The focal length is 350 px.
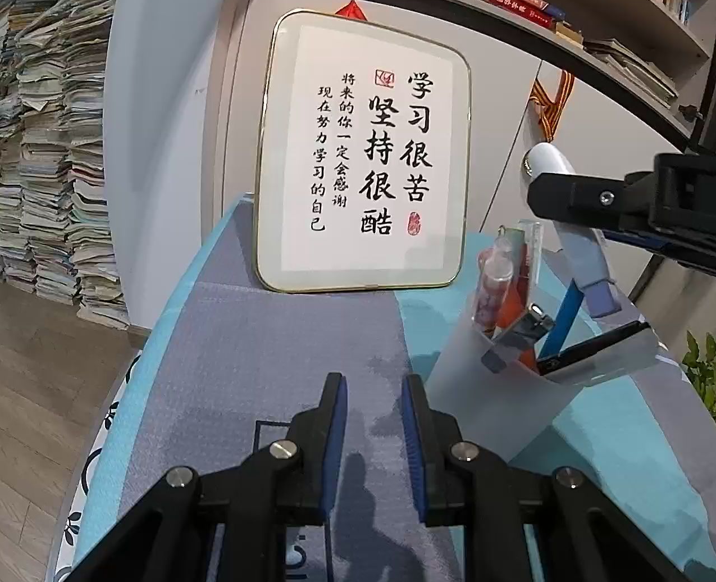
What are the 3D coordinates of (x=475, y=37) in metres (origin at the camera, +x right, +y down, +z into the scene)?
(0.191, -0.432, 0.443)

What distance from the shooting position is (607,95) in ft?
1.577

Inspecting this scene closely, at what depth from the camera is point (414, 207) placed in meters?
0.292

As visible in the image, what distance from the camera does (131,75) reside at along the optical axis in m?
0.409

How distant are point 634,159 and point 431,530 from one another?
0.810 m

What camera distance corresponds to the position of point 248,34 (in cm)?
44.1

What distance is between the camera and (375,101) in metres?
0.257

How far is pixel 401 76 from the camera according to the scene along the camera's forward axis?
10.23 inches

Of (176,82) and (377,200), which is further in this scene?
(176,82)

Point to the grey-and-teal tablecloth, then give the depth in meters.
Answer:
(276, 358), 0.215 meters

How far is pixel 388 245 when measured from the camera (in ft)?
0.957

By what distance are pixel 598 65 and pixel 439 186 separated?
1.826 feet

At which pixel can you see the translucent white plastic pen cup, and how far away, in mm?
(495, 398), 129 mm

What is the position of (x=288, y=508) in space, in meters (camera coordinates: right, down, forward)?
(-0.016, 0.047, 0.063)

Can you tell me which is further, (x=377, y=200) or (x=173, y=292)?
(x=377, y=200)

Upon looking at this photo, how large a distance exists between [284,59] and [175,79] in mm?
357

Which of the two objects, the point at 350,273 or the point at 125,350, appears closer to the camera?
the point at 350,273

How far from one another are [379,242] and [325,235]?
0.047 metres

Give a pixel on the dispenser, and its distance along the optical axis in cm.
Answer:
(582, 251), 10.8 cm

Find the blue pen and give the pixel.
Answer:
(565, 319)

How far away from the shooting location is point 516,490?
6.0cm
